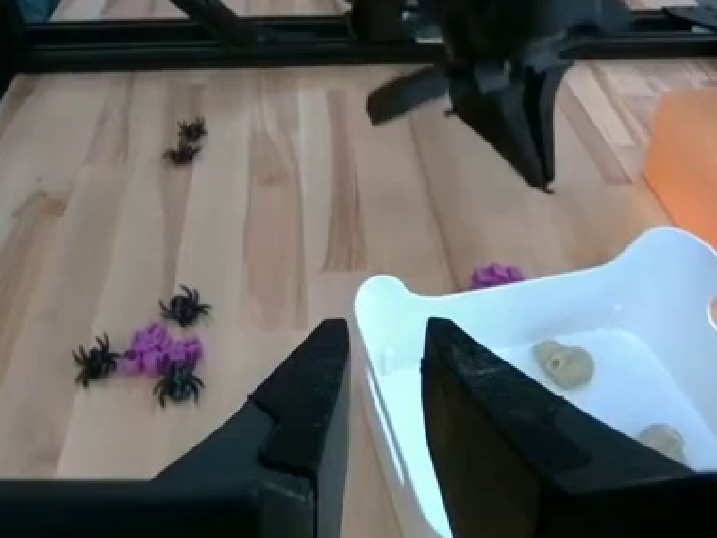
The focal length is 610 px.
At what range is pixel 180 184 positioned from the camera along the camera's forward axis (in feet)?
1.553

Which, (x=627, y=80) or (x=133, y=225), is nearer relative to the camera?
(x=133, y=225)

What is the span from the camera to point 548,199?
18.69 inches

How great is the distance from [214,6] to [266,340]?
1.181ft

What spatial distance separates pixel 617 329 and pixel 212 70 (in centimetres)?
44.0

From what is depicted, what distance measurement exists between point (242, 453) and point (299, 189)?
1.377 ft

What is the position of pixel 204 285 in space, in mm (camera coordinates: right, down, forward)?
(-101, 11, 401)

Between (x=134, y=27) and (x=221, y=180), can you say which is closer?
(x=221, y=180)

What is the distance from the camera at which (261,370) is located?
35.7 centimetres

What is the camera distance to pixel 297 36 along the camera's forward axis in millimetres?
601

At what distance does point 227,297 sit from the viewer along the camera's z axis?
39.5 cm

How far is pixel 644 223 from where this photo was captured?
45.9cm

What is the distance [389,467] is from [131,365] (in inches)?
6.19

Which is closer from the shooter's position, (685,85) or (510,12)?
(510,12)

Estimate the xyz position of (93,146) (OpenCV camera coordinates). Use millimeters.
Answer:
(-222, -103, 504)

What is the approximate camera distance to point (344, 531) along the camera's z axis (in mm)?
298

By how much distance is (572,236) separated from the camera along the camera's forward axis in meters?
0.447

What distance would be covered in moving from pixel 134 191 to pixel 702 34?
589mm

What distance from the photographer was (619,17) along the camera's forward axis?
1.338 feet

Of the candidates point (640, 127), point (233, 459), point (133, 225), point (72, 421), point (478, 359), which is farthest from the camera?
point (640, 127)

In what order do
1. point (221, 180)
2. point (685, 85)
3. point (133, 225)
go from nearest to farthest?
point (133, 225)
point (221, 180)
point (685, 85)

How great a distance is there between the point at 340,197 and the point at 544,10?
7.76 inches

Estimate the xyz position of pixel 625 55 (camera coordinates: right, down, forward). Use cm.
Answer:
(27.6, -22.1, 63.6)
